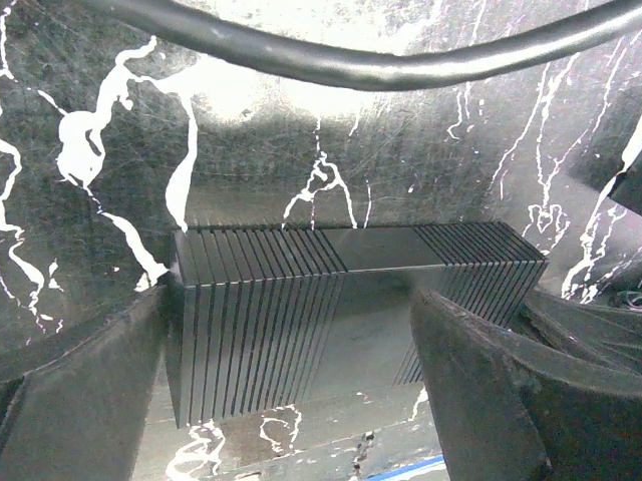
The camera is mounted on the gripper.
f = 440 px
the point at [219, 305] camera range - 12 centimeters
farther item, the point at [190, 255] vs the point at [591, 129] - the point at [591, 129]
the point at [131, 32] or the point at [62, 256] farther away - the point at [62, 256]
the point at [106, 228] depth value - 13 centimeters
straight-line distance the point at [591, 129] to the point at [62, 256] - 20 centimeters
the point at [438, 413] depth (from camera) - 12 centimeters
the point at [219, 305] distance from the point at [190, 255] - 2 centimeters
line length the point at [438, 413] to the point at [106, 228] - 11 centimeters
